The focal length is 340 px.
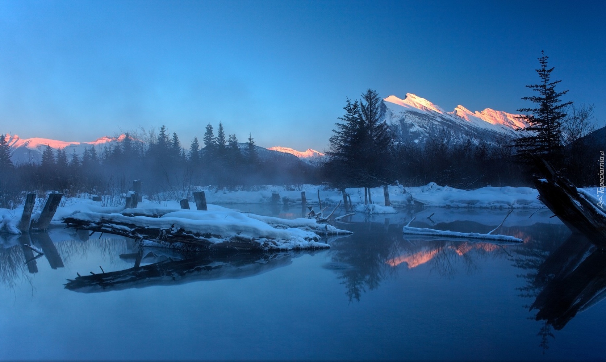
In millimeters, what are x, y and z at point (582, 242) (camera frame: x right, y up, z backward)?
(7431, -1646, -8992)

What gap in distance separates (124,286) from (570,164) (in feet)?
116

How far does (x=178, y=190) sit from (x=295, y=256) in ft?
59.2

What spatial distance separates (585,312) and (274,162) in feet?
235

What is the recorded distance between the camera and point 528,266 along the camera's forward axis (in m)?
6.60

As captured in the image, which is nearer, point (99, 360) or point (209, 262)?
point (99, 360)

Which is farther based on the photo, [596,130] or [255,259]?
[596,130]

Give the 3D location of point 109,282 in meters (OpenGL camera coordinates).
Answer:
(-3.20, -1.68, -5.61)

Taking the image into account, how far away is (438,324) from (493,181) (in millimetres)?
39050

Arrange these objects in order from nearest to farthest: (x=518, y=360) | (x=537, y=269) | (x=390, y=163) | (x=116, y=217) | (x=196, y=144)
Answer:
(x=518, y=360) < (x=537, y=269) < (x=116, y=217) < (x=390, y=163) < (x=196, y=144)

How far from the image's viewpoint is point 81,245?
31.2ft

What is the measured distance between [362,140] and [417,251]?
17.4 meters

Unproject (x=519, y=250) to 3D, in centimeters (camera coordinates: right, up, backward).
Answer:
(529, -169, -828)

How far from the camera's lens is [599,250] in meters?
7.82

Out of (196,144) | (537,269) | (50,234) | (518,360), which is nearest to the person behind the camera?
(518,360)

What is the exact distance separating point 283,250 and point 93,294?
4167mm

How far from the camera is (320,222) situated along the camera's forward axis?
11867 mm

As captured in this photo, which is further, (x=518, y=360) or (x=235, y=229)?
(x=235, y=229)

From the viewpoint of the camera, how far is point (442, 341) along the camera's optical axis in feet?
11.3

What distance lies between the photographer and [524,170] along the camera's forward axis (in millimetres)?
33625

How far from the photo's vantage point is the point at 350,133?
83.2 ft

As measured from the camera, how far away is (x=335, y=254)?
8.03m

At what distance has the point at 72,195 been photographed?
19.4 m
